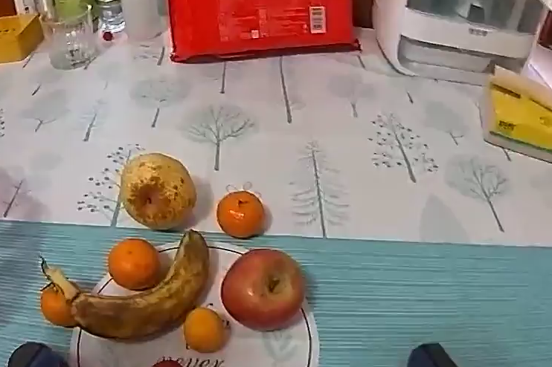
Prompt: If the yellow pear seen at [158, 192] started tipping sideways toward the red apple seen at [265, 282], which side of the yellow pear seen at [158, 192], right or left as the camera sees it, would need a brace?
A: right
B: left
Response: A

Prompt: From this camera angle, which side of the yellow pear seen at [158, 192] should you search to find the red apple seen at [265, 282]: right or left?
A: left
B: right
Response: B

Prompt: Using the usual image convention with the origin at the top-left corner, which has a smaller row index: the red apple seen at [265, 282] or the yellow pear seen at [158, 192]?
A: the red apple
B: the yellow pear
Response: B

